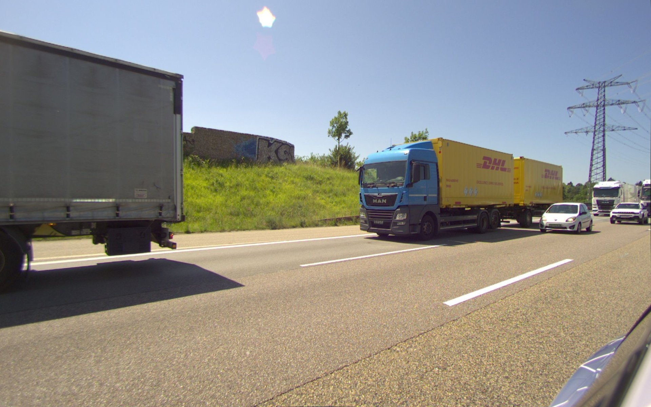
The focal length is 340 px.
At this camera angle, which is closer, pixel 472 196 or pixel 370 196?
pixel 370 196

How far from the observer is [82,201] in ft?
19.4

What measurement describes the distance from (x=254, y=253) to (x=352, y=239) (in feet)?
15.0

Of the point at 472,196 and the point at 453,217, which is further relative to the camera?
the point at 472,196

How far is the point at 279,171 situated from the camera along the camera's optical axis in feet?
88.5

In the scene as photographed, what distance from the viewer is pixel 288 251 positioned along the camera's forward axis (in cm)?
989

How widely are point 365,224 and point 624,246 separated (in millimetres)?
8642

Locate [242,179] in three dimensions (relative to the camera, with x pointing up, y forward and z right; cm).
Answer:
(140, 2401, -562)

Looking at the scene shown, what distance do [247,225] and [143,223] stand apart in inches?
480

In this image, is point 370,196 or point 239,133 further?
point 239,133

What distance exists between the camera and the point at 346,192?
27.4m

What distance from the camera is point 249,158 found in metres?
27.4

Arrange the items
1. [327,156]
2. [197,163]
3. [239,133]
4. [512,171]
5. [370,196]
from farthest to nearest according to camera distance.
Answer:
[327,156] → [239,133] → [197,163] → [512,171] → [370,196]

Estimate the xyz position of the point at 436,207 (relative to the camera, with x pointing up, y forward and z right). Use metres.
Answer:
(-0.31, 13.19, 4.53)

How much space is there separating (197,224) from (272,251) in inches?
387

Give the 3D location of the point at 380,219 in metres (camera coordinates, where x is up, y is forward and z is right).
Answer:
(-0.74, 12.98, 2.29)

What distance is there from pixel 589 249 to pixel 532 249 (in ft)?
6.96

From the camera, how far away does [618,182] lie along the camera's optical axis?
36936 mm

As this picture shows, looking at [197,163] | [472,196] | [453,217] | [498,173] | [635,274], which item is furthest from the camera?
[197,163]

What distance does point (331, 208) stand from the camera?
24.4 meters

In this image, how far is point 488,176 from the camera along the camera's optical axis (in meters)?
16.0

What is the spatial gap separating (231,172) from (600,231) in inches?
875

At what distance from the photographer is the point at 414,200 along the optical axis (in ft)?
40.3
